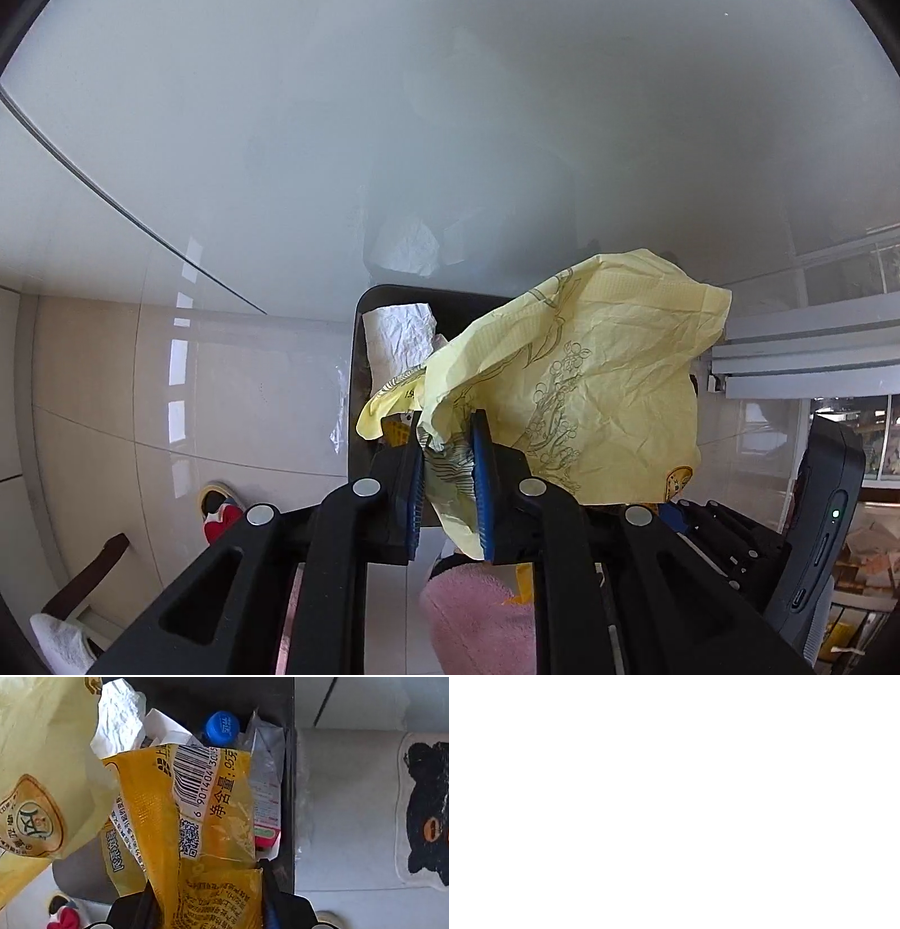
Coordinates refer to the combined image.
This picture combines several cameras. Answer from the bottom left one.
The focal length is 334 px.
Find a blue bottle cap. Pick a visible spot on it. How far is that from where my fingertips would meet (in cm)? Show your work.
Where the fingertips would meet: pixel (209, 880), depth ≈ 12.9 cm
Blue bottle cap: pixel (222, 726), depth ≈ 30.7 cm
Ahead = object depth - fingertip depth = 30.7 - 12.9 = 17.8 cm
Right of the fingertips ≈ 1.4 cm
Down from the fingertips ≈ -9.5 cm
Straight-line distance = sqrt(ahead^2 + right^2 + down^2) = sqrt(17.8^2 + 1.4^2 + (-9.5)^2) = 20.2 cm
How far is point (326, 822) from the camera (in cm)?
56.1
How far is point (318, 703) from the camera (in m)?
0.370
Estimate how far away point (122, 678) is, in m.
0.278
